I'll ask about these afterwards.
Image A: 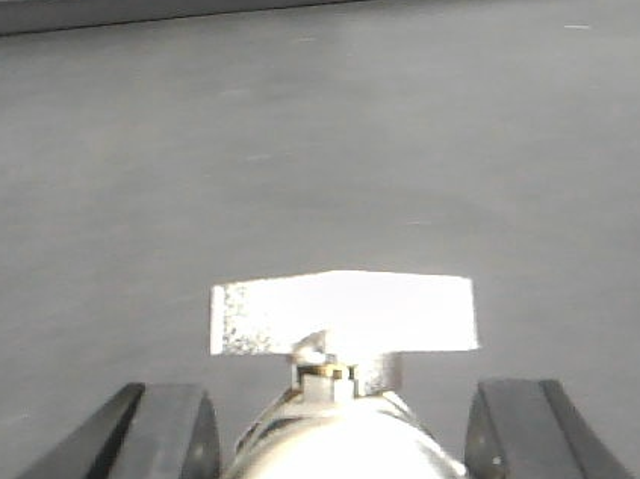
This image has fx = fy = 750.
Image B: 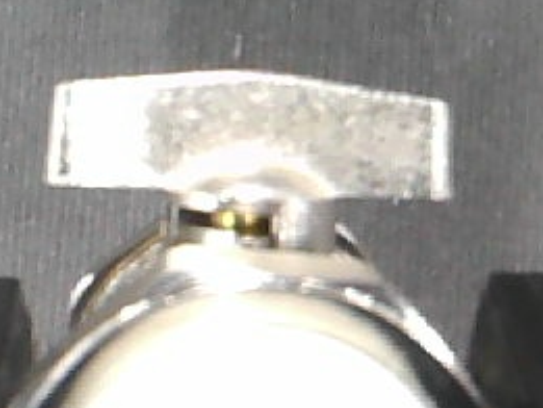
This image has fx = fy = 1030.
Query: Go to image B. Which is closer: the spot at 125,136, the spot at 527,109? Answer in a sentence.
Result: Measured from the camera, the closer of the spot at 125,136 and the spot at 527,109 is the spot at 125,136.
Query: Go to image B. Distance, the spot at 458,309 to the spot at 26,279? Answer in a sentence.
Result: A string stretched from the spot at 458,309 to the spot at 26,279 would measure 99 millimetres.
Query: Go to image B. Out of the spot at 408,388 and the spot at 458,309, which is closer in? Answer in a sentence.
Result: From the camera's viewpoint, the closer of the spot at 408,388 and the spot at 458,309 is the spot at 408,388.
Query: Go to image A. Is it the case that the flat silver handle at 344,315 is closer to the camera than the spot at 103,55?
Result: Yes
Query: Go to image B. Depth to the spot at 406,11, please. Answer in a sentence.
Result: The distance from the camera to the spot at 406,11 is 236 millimetres.
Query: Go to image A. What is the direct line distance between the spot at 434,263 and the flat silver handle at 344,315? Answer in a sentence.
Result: The vector from the spot at 434,263 to the flat silver handle at 344,315 has a length of 476 millimetres.
